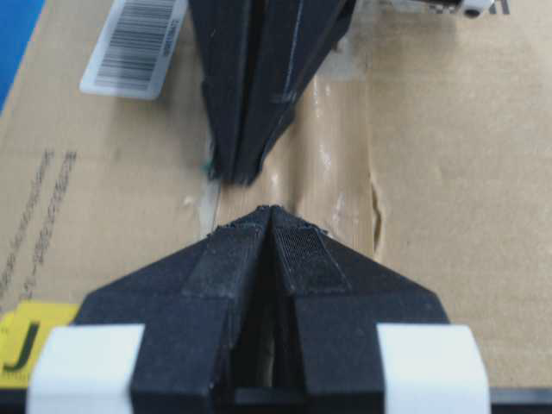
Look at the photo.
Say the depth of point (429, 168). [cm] 15.1cm.
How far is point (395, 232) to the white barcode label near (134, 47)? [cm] 10.0cm.
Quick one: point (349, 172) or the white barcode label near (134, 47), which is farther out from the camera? The white barcode label near (134, 47).
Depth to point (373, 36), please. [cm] 17.5cm.
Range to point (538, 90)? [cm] 16.3cm.
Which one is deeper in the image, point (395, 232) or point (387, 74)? Point (387, 74).
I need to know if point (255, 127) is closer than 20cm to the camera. Yes.
